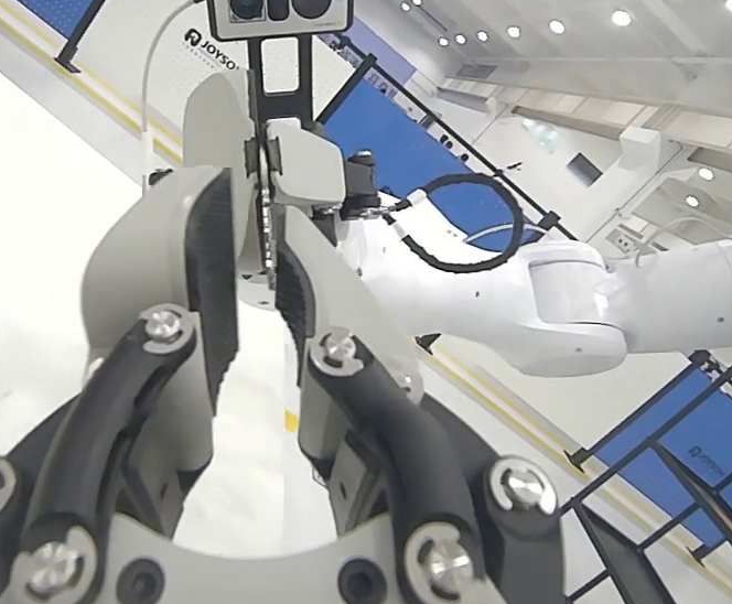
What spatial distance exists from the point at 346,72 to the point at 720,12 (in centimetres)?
338.7

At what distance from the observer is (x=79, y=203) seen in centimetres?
53.0

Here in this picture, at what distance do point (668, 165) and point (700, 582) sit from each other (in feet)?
12.830

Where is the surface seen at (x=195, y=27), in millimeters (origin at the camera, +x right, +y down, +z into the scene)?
(-949, -1566, 2718)

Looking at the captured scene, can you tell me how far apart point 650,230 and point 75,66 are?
5.851m

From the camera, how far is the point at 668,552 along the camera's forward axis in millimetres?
4645

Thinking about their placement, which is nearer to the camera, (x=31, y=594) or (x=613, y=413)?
(x=31, y=594)

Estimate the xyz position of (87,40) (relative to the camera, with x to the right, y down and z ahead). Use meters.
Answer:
(-1.609, -1.522, 2.674)

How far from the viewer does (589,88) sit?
6.398 m

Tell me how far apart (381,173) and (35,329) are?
9.909 feet

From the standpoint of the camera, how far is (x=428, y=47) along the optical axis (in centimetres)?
663.4

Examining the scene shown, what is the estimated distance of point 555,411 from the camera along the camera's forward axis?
4526 mm

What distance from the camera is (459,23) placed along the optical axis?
6539 millimetres

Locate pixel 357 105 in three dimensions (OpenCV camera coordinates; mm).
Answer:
(-34, -1162, 3056)

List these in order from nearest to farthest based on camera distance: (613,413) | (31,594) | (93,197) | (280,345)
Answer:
(31,594)
(93,197)
(280,345)
(613,413)

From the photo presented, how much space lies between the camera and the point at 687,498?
4921 millimetres

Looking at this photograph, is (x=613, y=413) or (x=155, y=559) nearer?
(x=155, y=559)

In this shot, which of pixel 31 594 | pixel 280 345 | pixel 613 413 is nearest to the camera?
pixel 31 594

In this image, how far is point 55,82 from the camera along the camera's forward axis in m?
2.478

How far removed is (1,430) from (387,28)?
280.15 inches

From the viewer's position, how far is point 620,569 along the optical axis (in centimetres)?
203.4

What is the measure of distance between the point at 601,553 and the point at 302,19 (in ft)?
7.354

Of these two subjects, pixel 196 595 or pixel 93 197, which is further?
pixel 93 197
